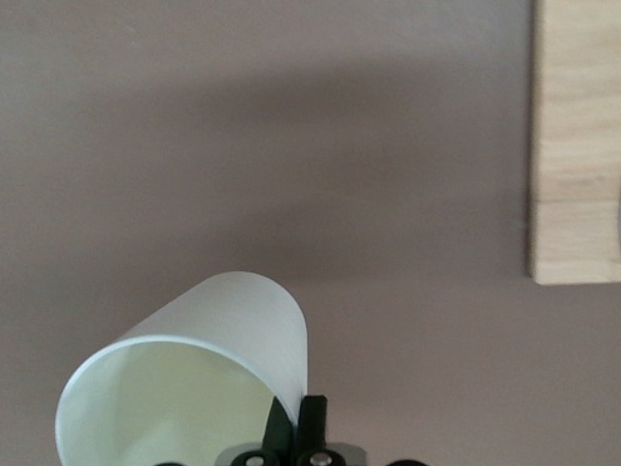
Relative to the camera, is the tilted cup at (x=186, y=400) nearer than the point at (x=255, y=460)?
no
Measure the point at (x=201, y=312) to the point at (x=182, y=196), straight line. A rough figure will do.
Best guess: 193 mm.
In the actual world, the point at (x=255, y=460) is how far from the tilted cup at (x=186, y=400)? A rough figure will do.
They're about 89 mm apart.
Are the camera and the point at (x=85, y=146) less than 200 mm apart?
no
